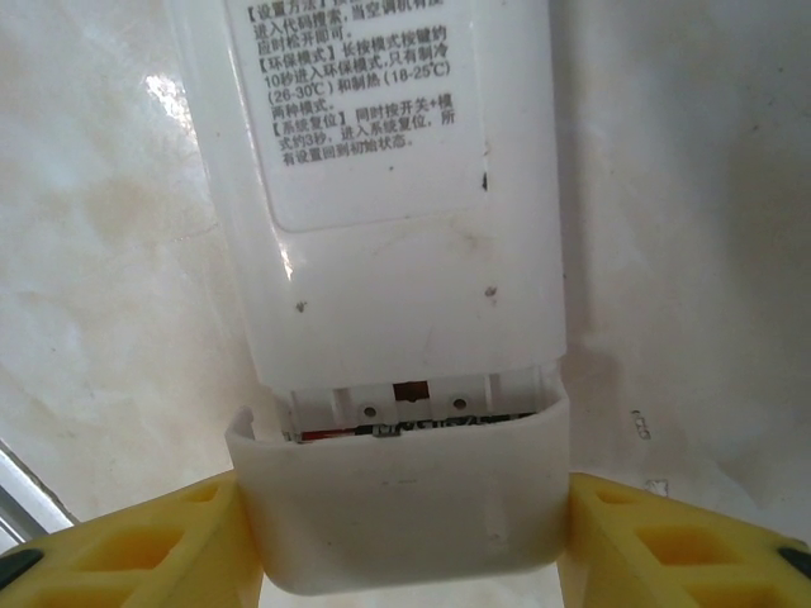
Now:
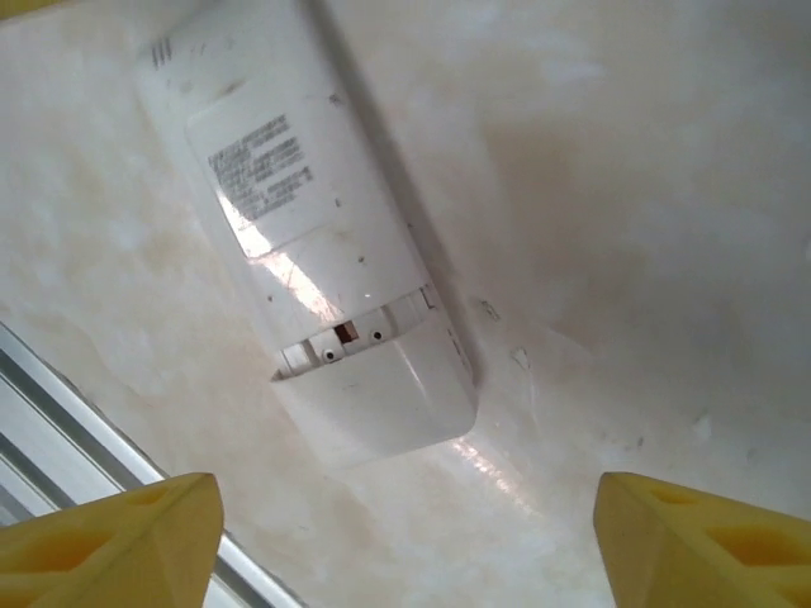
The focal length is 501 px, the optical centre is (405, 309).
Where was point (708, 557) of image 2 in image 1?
on the gripper
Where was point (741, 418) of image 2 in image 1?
out of view
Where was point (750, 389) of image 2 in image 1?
out of view
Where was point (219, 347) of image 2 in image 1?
[200, 378]
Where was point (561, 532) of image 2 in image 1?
out of view
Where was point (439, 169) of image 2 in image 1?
[639, 199]
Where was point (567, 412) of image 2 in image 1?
hidden
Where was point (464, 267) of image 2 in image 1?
[623, 356]
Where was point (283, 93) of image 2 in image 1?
out of view
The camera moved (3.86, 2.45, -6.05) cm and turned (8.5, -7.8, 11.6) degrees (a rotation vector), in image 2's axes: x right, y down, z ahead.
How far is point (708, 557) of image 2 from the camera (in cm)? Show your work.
Match in image 1: it moves with the camera, so can't triangulate
Depth by eye: about 6.1 cm
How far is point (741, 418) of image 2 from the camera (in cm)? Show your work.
Match in image 1: out of view, so can't triangulate
Depth by eye: about 13.9 cm
